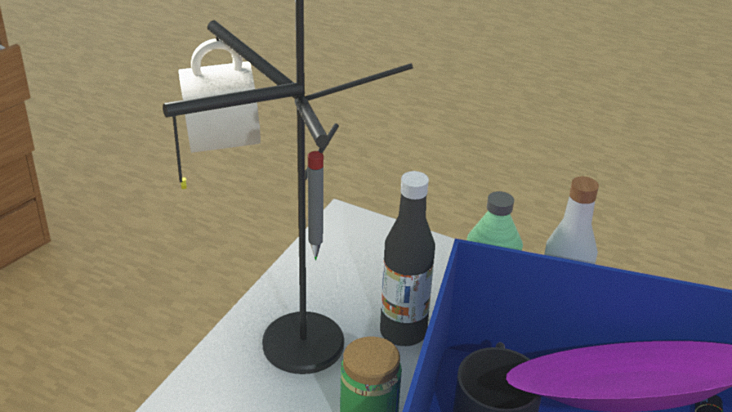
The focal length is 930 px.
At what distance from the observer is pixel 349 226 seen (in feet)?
4.403

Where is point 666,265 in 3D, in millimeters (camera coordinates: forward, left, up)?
(2394, -770, -152)

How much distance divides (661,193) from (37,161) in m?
1.785

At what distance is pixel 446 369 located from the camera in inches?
44.06

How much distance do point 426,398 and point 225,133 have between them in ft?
1.179

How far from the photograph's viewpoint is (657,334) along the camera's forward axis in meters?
1.052

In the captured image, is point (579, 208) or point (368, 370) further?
point (579, 208)

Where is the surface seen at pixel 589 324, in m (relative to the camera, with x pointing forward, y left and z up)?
(1.069, -0.256, -0.135)

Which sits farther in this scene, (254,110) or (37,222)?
(37,222)

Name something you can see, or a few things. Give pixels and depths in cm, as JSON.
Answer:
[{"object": "jar", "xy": [370, 376], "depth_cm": 96.9}, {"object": "plate", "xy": [629, 375], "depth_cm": 96.9}, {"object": "bottle", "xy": [408, 266], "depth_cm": 107.6}, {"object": "mug", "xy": [224, 120], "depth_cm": 99.8}]

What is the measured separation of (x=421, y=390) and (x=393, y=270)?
0.194m

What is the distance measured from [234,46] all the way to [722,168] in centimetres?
215.7

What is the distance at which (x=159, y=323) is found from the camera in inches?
85.27

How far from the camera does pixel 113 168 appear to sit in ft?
8.735

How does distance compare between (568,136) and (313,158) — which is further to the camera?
(568,136)

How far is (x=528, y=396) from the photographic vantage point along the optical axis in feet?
3.359

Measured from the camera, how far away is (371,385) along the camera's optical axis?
979 mm

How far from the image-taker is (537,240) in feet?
8.067
